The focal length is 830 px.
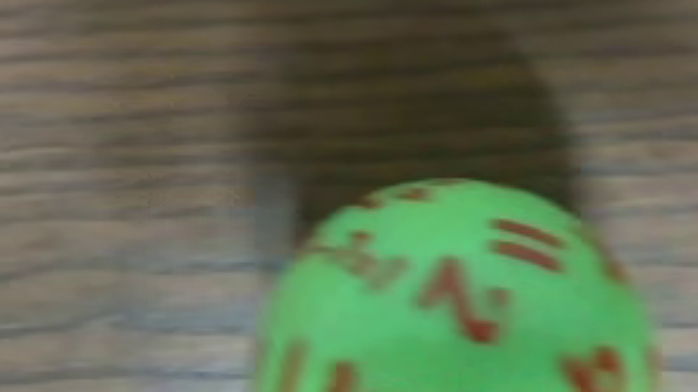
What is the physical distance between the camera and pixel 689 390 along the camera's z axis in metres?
0.168

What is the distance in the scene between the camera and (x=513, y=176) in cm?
16.6

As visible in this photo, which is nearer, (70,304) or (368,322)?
(368,322)

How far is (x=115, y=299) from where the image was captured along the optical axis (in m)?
0.173

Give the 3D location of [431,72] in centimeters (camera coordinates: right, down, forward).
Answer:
(1.7, -2.5, 16.4)

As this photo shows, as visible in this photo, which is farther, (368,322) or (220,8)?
(220,8)

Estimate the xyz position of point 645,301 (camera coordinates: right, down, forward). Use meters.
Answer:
(0.062, 0.022, 0.167)

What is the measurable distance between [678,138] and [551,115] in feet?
0.087

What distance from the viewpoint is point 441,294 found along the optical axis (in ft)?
0.359

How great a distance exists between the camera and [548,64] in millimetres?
163

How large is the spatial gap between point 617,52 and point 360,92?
0.172ft

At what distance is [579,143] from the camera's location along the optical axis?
0.164 metres

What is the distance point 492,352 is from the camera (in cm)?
10.6

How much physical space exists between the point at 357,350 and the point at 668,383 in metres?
0.089

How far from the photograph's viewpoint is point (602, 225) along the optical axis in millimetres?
166

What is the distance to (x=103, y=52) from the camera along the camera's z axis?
0.168 metres

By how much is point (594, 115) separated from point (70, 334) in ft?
0.378

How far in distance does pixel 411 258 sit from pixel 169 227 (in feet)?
0.238

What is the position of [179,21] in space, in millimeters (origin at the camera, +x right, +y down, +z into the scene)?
(-33, -34, 166)

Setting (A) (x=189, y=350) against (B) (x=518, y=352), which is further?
(A) (x=189, y=350)

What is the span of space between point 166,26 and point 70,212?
4.2cm
